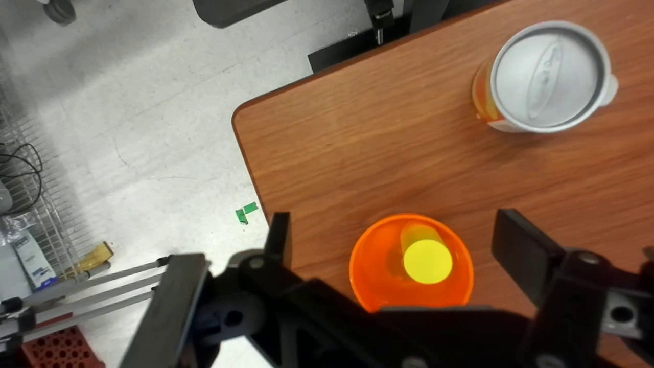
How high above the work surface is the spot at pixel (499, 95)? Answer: Its height is 0.056 meters.
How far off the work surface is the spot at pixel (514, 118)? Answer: Its height is 0.060 meters.
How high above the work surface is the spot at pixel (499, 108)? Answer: Its height is 0.061 meters.
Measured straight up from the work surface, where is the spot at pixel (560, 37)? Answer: Its height is 0.057 meters.
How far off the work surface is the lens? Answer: It's 0.312 meters up.
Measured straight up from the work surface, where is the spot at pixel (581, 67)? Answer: It's 0.058 meters up.
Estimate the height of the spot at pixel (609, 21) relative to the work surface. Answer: It's 0.000 meters up.
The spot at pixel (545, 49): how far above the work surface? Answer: It's 0.055 meters up.
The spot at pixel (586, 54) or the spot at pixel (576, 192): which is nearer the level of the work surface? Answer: The spot at pixel (576, 192) is lower.
